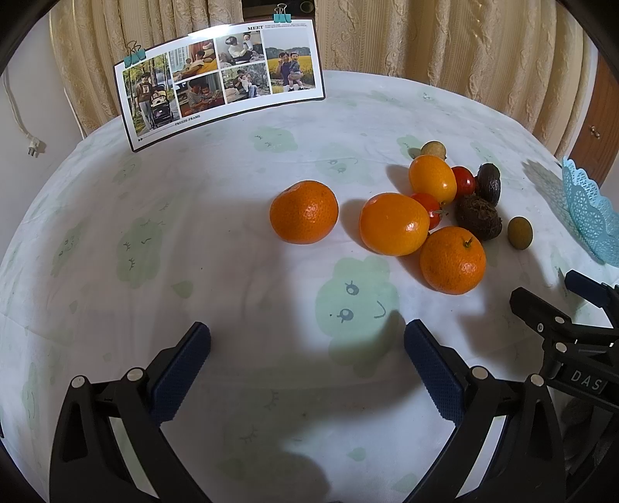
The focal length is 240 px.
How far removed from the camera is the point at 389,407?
9.0 centimetres

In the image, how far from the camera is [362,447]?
79 mm

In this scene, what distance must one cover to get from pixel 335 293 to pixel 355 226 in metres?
0.050

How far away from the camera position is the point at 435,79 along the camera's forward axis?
451 millimetres

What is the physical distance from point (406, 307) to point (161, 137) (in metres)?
0.340

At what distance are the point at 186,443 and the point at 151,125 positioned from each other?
345 millimetres

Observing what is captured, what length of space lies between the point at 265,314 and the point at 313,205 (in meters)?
0.061

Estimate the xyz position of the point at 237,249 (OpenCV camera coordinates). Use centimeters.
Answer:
(-4.3, -0.4, 14.3)

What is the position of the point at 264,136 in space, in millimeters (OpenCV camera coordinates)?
(-45, -128, 230)

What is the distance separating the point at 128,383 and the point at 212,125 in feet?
1.001

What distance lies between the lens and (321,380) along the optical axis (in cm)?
9.9

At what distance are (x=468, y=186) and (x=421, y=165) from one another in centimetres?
4.8

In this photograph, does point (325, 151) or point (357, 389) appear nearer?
point (357, 389)

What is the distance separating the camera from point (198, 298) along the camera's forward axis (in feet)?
0.405

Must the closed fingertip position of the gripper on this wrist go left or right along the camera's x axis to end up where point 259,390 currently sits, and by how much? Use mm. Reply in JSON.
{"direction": "left", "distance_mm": 22}

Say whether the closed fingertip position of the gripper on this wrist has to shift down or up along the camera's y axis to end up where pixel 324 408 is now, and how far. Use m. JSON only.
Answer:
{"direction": "down", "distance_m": 0.034}

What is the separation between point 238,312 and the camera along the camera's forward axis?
11.9 cm

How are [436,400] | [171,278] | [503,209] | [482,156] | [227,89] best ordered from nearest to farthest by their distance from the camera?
[436,400], [171,278], [503,209], [482,156], [227,89]

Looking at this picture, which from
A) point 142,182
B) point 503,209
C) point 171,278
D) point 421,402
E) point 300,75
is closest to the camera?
point 421,402

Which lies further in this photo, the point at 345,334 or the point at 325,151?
the point at 325,151

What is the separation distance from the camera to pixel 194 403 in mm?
91

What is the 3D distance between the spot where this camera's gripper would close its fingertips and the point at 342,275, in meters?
0.031

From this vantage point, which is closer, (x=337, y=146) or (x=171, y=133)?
(x=337, y=146)

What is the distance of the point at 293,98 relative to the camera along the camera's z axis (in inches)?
11.51

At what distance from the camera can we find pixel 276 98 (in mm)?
283

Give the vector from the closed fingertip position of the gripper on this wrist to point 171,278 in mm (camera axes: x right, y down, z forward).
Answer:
(-84, -21, 0)

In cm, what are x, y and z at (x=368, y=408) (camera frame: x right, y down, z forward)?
(2.8, 7.0, 9.0)
